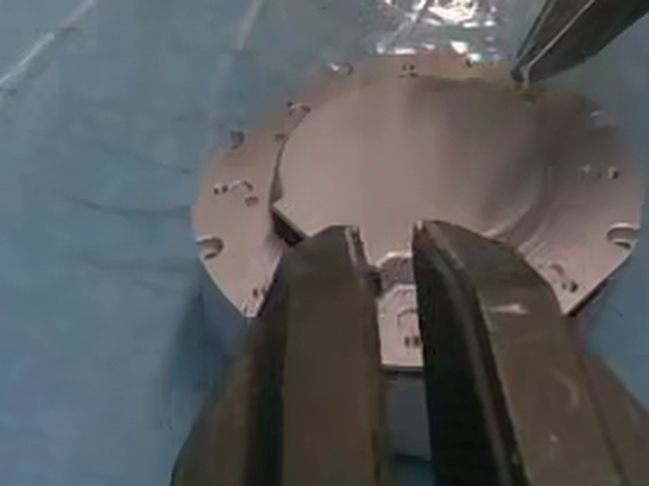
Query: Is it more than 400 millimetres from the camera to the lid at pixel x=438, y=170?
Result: Nope.
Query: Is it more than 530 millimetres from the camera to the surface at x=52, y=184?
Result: Nope.
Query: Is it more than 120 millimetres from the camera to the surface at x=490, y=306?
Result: Nope.
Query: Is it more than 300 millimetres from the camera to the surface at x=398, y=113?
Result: Nope.
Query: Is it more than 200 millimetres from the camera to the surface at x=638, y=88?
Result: Yep.
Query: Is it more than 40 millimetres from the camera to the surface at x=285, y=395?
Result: Yep.
